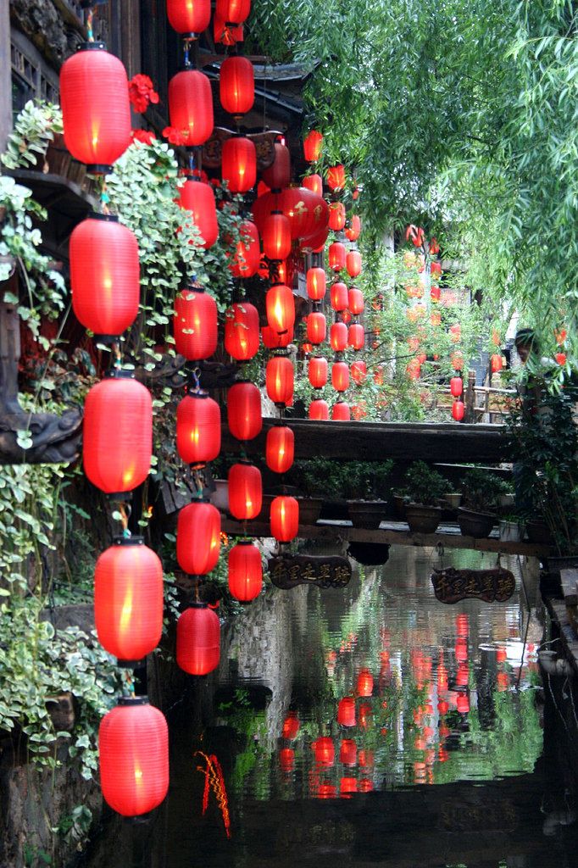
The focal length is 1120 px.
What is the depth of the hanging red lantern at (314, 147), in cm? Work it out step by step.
Edge pixels: (314, 130), (310, 164)
True size ≈ 36.8 cm
Size in the image = sqrt((314 - 310)^2 + (164 - 130)^2) = 34 px
Depth = focal length * true size / size in the image = 1120 * 36.8 / 34 = 1212.2 cm
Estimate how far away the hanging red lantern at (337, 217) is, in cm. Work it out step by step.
Edge pixels: (336, 202), (336, 232)
True size ≈ 38.3 cm
Size in the image = 232 - 202 = 30 px
Depth = focal length * true size / size in the image = 1120 * 38.3 / 30 = 1429.9 cm
